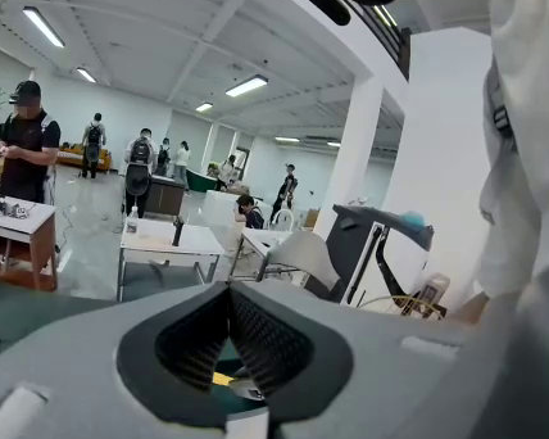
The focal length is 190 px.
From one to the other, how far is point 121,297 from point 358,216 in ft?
5.726

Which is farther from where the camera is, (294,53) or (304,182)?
(304,182)

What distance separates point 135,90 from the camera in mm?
3501

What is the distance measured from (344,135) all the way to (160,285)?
7.166ft

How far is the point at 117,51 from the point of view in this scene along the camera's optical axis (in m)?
1.878

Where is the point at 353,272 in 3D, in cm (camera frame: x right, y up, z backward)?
(53.4, -36.2, -131.4)

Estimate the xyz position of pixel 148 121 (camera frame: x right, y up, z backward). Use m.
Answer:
(-3.413, 2.666, -4.105)

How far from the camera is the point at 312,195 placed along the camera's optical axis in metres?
4.995

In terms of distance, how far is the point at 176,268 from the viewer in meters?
1.512

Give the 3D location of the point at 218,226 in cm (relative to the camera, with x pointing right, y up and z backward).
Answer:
(-114.3, -16.5, -390.4)

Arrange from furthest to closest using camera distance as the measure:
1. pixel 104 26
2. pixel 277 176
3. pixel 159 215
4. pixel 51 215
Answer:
1. pixel 277 176
2. pixel 159 215
3. pixel 104 26
4. pixel 51 215

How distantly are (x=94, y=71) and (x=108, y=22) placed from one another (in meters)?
2.532

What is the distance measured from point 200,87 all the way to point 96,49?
2346 mm

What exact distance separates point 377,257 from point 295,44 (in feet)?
7.456

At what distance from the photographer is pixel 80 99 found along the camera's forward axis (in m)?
2.820

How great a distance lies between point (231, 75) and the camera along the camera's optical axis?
2.727m

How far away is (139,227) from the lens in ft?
3.882

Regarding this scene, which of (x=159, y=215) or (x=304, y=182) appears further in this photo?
(x=304, y=182)

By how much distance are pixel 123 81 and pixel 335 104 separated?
516.2cm

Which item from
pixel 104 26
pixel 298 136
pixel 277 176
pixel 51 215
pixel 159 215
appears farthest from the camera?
pixel 277 176

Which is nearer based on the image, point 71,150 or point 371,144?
point 371,144

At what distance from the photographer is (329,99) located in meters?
2.643

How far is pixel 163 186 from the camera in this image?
9.705ft
